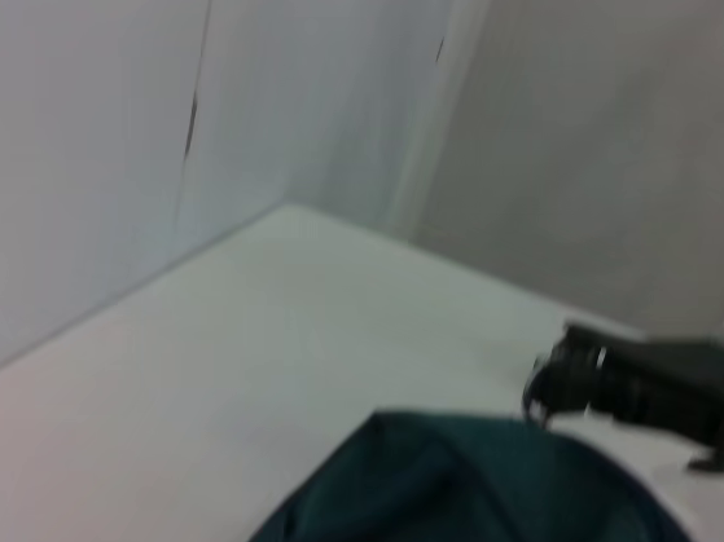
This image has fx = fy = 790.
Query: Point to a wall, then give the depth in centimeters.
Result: (270,104), 67.8 cm
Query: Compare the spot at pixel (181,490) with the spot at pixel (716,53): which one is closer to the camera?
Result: The spot at pixel (181,490)
